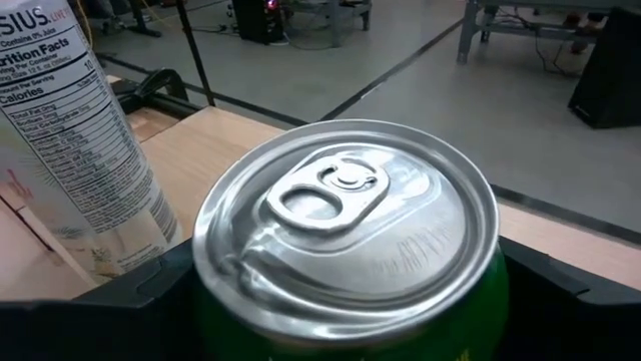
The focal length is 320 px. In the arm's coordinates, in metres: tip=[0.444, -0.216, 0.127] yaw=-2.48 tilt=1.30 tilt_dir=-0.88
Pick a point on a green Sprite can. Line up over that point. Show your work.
Green Sprite can: at (348, 259)
Going straight down, the gripper lands at: (351, 234)
Gap right in the picture ≈ -0.002 m
Gap up in the picture ≈ -0.038 m
Picture right, in the arm's axes = (cos(yaw), sin(yaw)) = (cos(-2.48), sin(-2.48)) = (-0.789, -0.614)
Picture up, in the arm's axes = (-sin(yaw), cos(yaw)) = (0.614, -0.789)
Move = gap right * picture right + gap up * picture up = -0.002 * (-0.789, -0.614) + (-0.038) * (0.614, -0.789) = (-0.022, 0.031) m
Target = tip + move = (0.444, -0.216) + (-0.022, 0.031) = (0.422, -0.185) m
Length of the move = sqrt((-0.022)^2 + 0.031^2) = 0.038 m
Lined up to begin with (within 0.02 m)? 0.038 >= 0.02, so no
